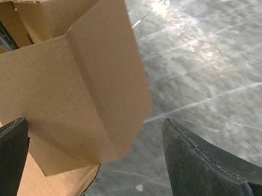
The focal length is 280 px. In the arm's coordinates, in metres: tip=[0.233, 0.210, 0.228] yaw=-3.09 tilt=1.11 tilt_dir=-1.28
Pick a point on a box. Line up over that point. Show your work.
Box: at (78, 78)
Where the gripper would land: (98, 125)
Gap right in the image ≈ -0.001 m
Gap up in the image ≈ 0.023 m
Image right, in the arm's axes = (cos(yaw), sin(yaw)) = (cos(-3.09), sin(-3.09)) = (-0.999, -0.052)
Image up, in the arm's axes = (-sin(yaw), cos(yaw)) = (0.052, -0.999)
Move = gap right × image right + gap up × image up = -0.001 × (-0.999, -0.052) + 0.023 × (0.052, -0.999) = (0.002, -0.023) m
Goal = tip + move = (0.233, 0.210) + (0.002, -0.023) = (0.235, 0.187) m
Distance to move = √(0.002² + (-0.023)²) = 0.023 m
Already lined up (within 0.02 m)? 0.023 ≥ 0.02, so no
